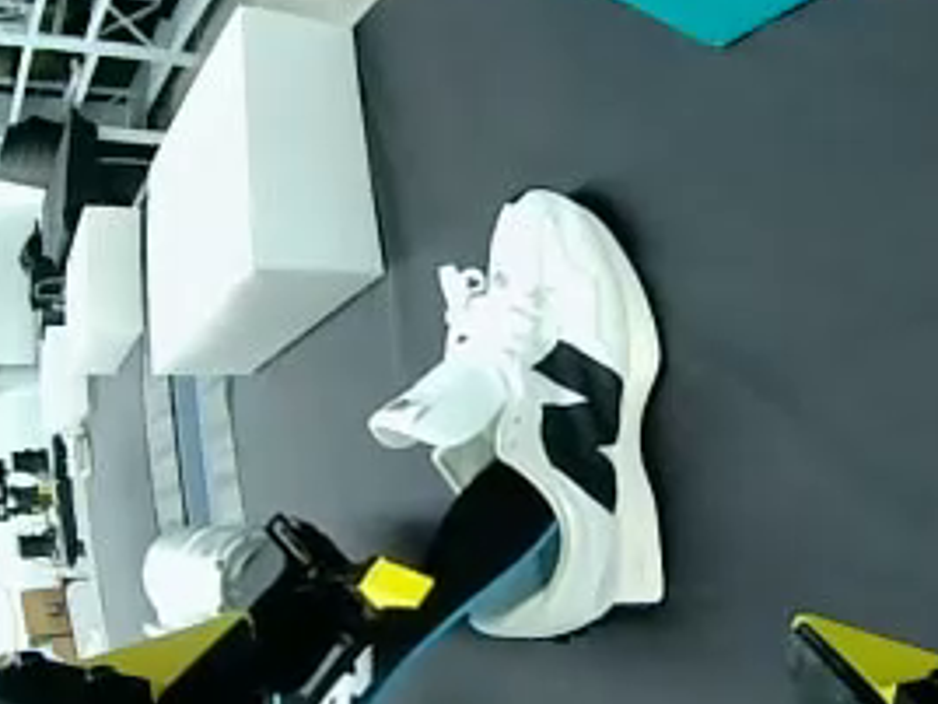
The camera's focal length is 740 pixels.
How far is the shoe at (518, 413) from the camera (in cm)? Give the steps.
Actual size ≈ 16.3 cm
Edges: (375, 416), (641, 411)
Apparent size = √((641 - 375)² + (416 - 411)²) = 266 px
Distance from the camera = focal length · actual size / apparent size = 740 · 16.3 / 266 = 45.3 cm
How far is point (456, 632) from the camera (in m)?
0.630
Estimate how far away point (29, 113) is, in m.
4.062
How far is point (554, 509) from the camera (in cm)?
41.9
